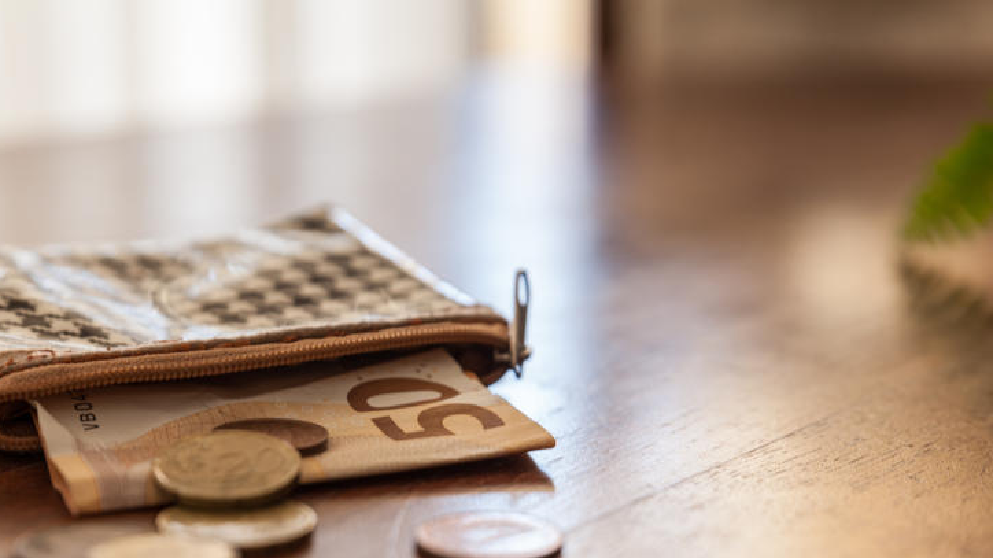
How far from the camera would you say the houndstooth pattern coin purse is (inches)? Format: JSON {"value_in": 15.0}
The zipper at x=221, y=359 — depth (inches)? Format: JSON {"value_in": 13.8}
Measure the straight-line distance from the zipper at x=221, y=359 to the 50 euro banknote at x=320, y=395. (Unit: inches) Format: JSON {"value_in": 0.7}
